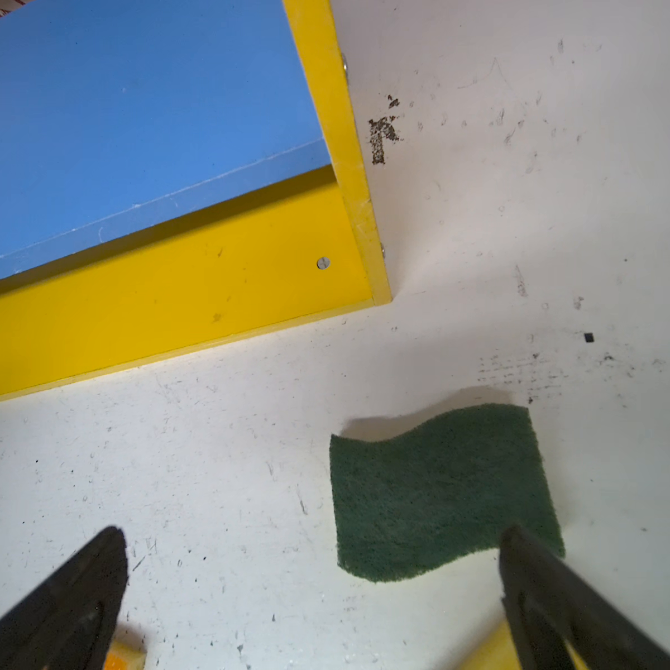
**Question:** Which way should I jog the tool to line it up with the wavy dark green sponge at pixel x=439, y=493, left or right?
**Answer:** Right

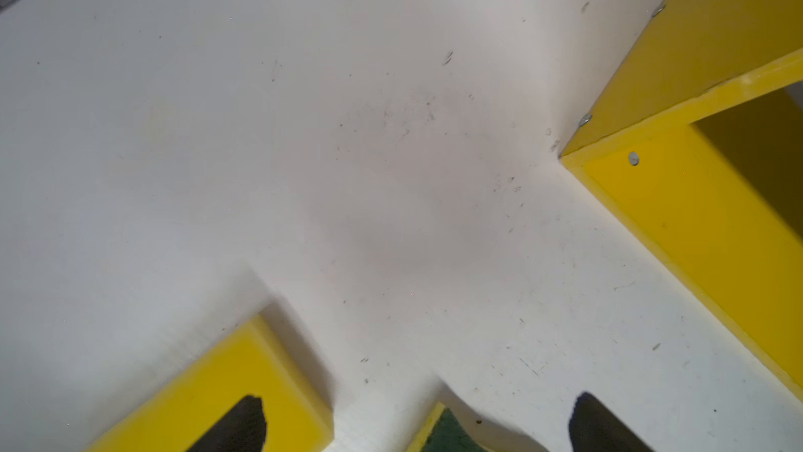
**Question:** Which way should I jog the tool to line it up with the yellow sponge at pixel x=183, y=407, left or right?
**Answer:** Left

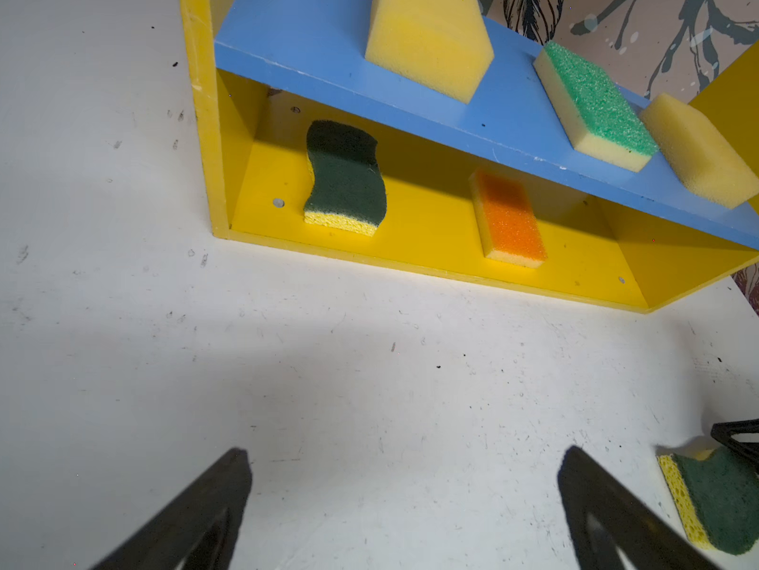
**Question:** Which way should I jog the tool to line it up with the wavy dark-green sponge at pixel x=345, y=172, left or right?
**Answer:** Left

